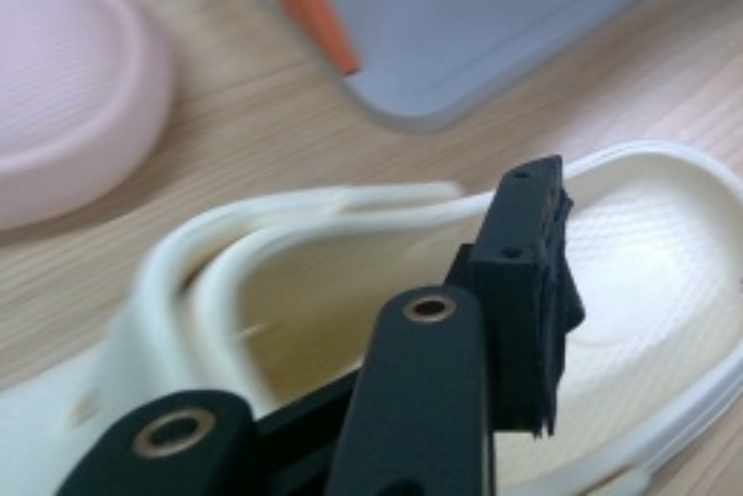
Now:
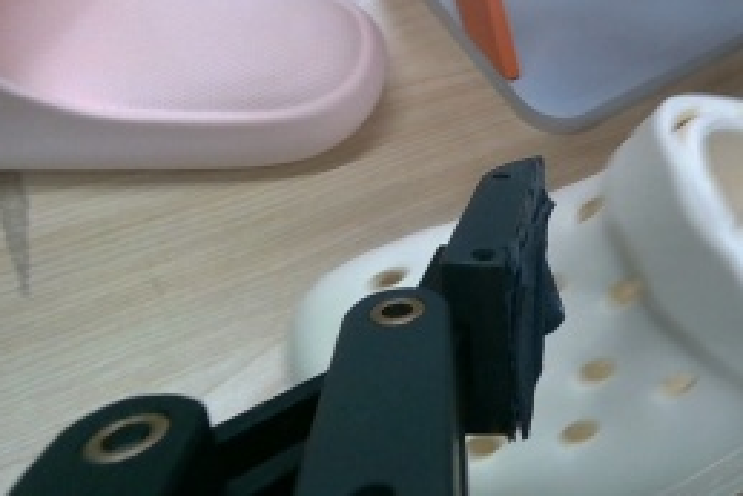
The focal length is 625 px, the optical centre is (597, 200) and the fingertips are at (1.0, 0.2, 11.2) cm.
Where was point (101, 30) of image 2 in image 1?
out of view
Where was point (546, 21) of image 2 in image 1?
out of view
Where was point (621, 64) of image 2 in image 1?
[490, 38]
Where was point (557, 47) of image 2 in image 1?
[408, 23]
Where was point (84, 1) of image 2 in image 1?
out of view
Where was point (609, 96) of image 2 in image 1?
[476, 82]
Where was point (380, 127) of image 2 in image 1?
[178, 154]
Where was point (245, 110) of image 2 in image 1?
out of view
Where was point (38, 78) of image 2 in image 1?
out of view
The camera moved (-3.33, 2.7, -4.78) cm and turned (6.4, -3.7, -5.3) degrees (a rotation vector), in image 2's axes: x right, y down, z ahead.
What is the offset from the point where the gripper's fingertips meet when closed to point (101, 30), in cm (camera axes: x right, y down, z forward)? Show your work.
Same point in image 1: out of view, so can't triangulate
Depth ≈ 23.2 cm
Right of the camera ≈ -18.6 cm
Down from the camera ≈ -6.4 cm
From the fingertips = (right, down, depth) - fingertips = (-18.6, -6.4, 23.2) - (1.0, 0.2, 11.2) = (-19.6, -6.6, 12.0) cm
Between the fingers? no
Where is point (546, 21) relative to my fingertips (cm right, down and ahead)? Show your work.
Same point in image 1: out of view, so can't triangulate
Depth ≈ 31.2 cm
Right of the camera = (x - centre x) · depth / focal length = (546 - 597) · 31.2 / 625 = -2.5 cm
Down from the camera = (y - centre y) · depth / focal length = (21 - 200) · 31.2 / 625 = -8.9 cm
From the fingertips = (right, down, depth) - fingertips = (-2.5, -8.9, 31.2) - (1.0, 0.2, 11.2) = (-3.5, -9.1, 20.0) cm
Between the fingers? no
